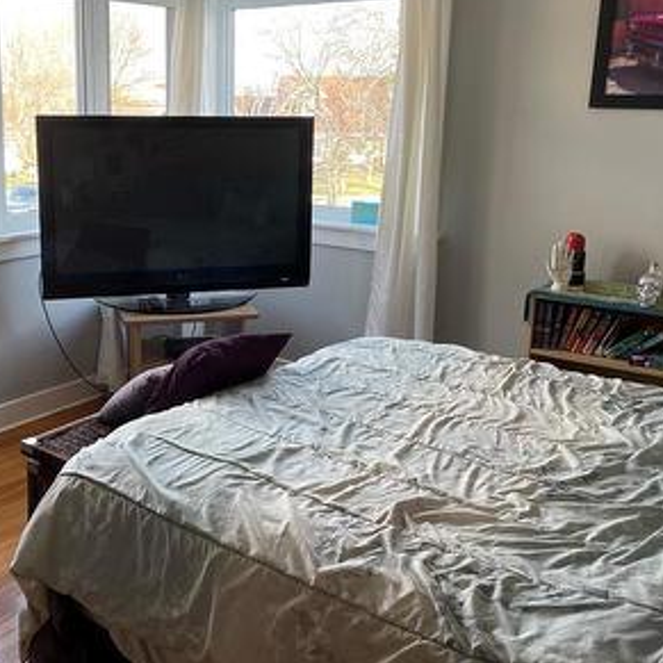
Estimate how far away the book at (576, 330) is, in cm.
304.1
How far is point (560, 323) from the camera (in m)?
3.07
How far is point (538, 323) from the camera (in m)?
3.11
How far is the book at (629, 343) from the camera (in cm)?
295.5
